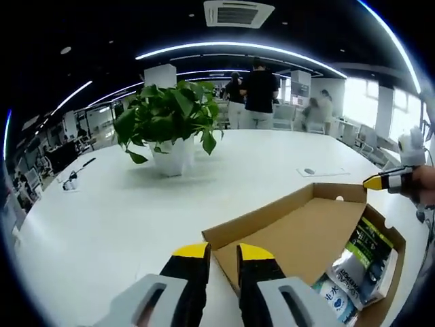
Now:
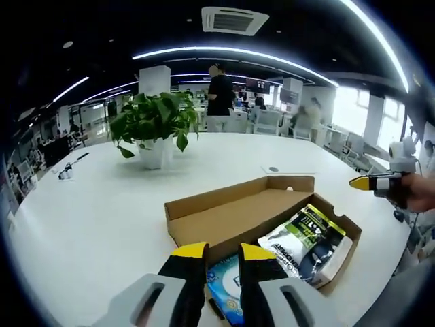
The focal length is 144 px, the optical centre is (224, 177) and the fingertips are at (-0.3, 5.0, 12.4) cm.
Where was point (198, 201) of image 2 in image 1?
[243, 223]
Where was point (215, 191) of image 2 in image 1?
[262, 209]
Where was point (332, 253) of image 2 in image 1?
[383, 268]
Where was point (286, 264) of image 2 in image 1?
[350, 290]
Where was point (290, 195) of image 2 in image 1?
[341, 206]
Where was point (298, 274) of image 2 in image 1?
[358, 297]
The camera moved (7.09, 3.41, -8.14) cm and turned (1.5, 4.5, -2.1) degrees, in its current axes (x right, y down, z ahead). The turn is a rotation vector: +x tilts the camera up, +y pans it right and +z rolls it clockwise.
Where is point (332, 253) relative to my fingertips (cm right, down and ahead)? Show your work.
Same point in image 1: (383, 268)
Lens distortion: too large to triangulate
Depth ≈ 17.4 cm
Right of the camera ≈ 19.3 cm
Down from the camera ≈ 13.3 cm
Offset = (right, down, depth) - fingertips = (19.3, 13.3, 17.4) - (-0.3, 5.0, 12.4) = (19.6, 8.3, 5.0) cm
If I closed now, would that point be between the fingertips? no
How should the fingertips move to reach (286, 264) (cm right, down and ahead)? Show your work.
Same point in image 1: (350, 290)
Lens distortion: too large to triangulate
Depth ≈ 18.4 cm
Right of the camera ≈ 10.0 cm
Down from the camera ≈ 13.9 cm
Offset = (right, down, depth) - fingertips = (10.0, 13.9, 18.4) - (-0.3, 5.0, 12.4) = (10.3, 8.9, 6.0) cm
If I closed now, would that point be between the fingertips? no
